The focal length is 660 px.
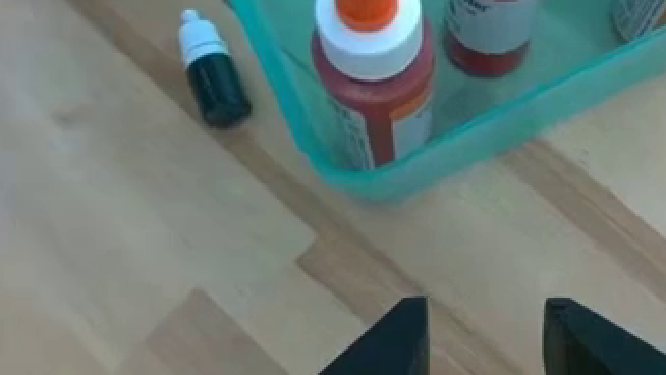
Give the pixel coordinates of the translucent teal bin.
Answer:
[603,51]

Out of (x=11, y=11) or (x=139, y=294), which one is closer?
(x=139, y=294)

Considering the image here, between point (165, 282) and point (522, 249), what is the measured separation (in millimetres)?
134

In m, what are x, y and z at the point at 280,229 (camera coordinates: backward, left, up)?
(-0.257, 0.019, -0.016)

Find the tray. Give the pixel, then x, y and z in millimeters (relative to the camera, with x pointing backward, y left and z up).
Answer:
(402, 164), at (-199, -21, 7)

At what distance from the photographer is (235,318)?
0.250 m

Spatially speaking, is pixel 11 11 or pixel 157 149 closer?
pixel 157 149

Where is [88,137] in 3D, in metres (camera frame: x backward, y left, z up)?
(-0.278, 0.094, 0.019)

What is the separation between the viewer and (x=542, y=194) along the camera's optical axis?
247 mm

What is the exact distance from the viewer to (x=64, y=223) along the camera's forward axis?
0.883ft

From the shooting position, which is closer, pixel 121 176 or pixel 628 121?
pixel 628 121

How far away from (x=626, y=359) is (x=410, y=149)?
0.155 meters

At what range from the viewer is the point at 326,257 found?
25.1cm

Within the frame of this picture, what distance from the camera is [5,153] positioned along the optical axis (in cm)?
28.0

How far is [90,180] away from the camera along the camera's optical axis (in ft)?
0.894

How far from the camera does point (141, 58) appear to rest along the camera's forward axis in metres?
0.285

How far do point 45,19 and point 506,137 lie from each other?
19.5 centimetres

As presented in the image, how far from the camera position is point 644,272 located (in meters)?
0.233
